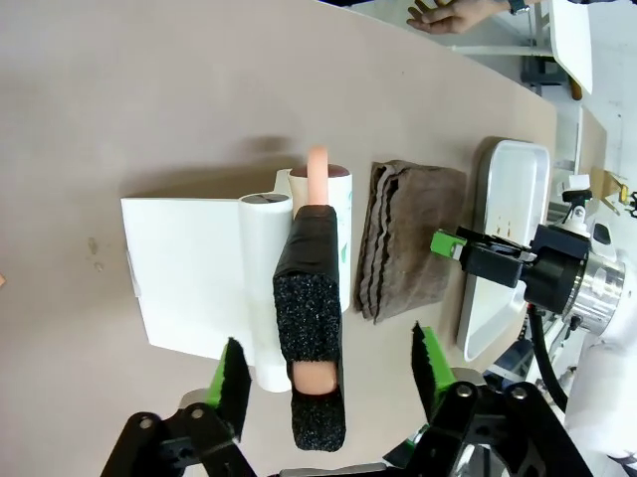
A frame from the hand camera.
[request] Is the spot at (322, 239) nearer than 300mm to the camera or not? Answer yes or no.
[reply] yes
[request] What is the range offset of the spot at (335, 196) behind the lint roller near (310, 288)? Tell me briefly.
[reply] 118mm farther.
[request] Say the depth of the spot at (54, 360). Tell me briefly.
[reply] 182mm.
[request] How long would a straight line from the lint roller near (310, 288) to the spot at (335, 196) be? Tell me briefly.
[reply] Approximately 127mm.
[request] The spot at (285, 396) and the spot at (177, 205): which one is nearer to the camera? Tell me briefly.
[reply] Should be the spot at (177, 205).
[request] The spot at (200, 170) nearer to the lens than the spot at (546, 259)? Answer yes or no.
[reply] yes
